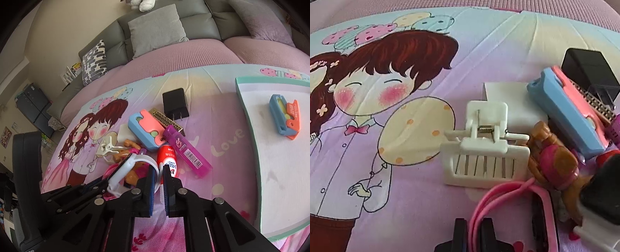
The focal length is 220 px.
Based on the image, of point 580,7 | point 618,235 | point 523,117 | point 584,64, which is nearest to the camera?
point 618,235

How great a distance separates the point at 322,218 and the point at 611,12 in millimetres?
628

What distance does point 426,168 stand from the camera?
149 mm

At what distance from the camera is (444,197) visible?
0.134 m

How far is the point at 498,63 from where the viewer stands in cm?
21.2

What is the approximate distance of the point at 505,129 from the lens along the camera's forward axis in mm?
120

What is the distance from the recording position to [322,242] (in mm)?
115

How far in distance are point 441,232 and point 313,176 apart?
0.119 metres

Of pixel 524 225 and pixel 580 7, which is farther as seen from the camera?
pixel 580 7

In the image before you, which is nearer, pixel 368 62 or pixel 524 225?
pixel 524 225

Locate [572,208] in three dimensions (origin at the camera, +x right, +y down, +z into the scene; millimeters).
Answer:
(60, 43, 105)

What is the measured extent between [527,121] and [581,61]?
93mm

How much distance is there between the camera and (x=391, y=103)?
0.190 m

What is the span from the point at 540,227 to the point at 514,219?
0.017 metres

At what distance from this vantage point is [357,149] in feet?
0.538

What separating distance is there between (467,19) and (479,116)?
0.711ft

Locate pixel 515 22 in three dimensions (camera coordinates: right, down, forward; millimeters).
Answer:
(66, -145, 275)

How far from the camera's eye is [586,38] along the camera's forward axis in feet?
0.827

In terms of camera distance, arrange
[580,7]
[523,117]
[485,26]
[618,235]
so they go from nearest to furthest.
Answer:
[618,235], [523,117], [485,26], [580,7]

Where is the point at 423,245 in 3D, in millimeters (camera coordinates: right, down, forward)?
(-25, 69, 115)

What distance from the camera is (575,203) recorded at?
0.104m

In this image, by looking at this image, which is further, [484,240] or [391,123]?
[391,123]

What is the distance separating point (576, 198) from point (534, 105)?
0.227 ft
